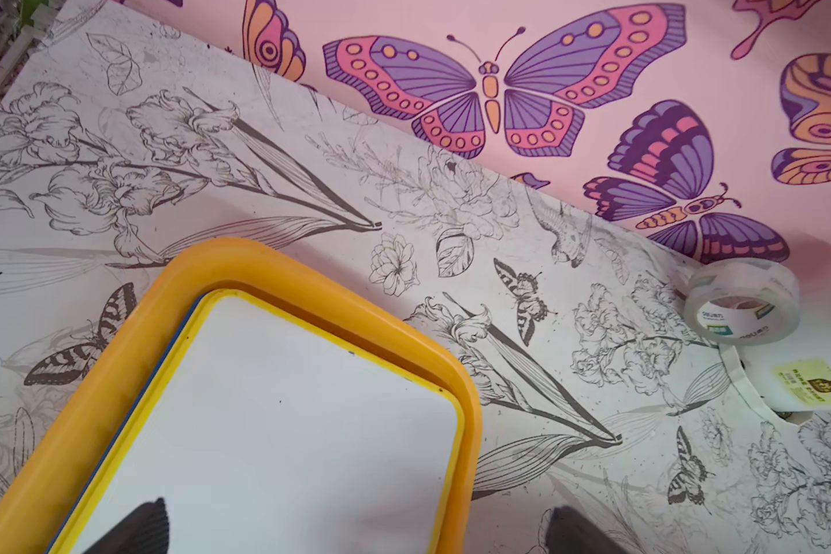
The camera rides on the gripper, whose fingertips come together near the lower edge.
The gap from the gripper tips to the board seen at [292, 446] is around 0.183m.
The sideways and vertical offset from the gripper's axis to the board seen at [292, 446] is 0.046m left and 0.113m down.
